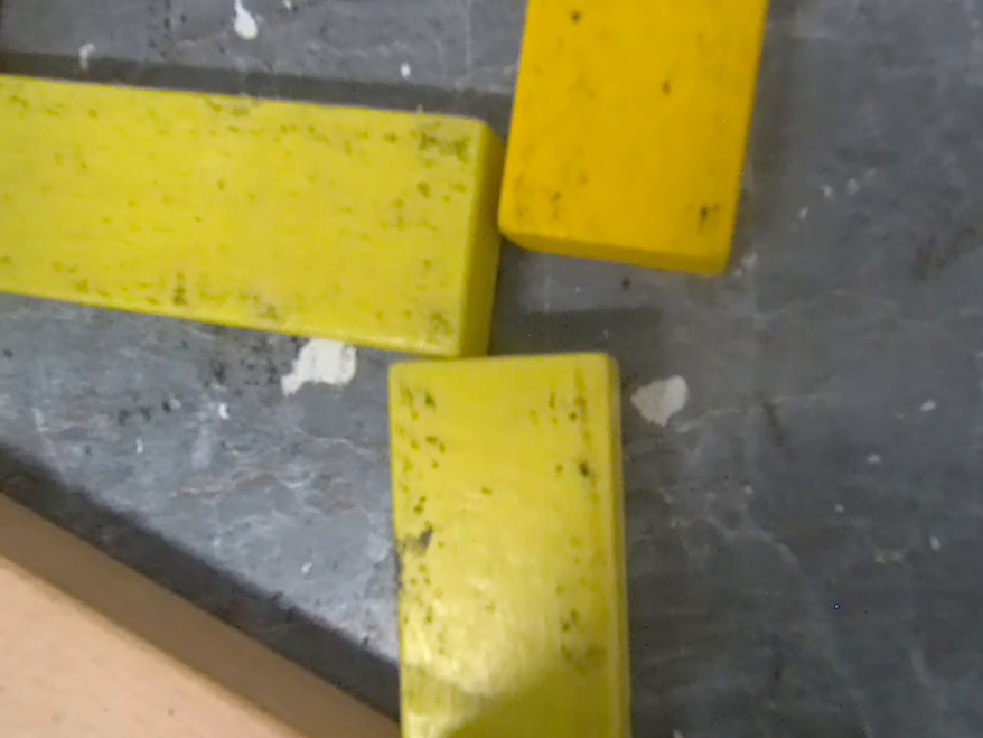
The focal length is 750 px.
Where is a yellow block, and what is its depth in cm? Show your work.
Pixel: (509, 503)
Edge pixels: (402, 717), (628, 710)
Size in pixels = √((628 - 402)² + (717 - 710)²) = 226 px
Physical size ≈ 2.9 cm
Depth = focal length × physical size / size in pixels = 750 × 2.9 / 226 = 9.6 cm
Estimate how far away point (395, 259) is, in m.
0.097
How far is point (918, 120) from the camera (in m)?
0.098
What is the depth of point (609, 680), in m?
0.091
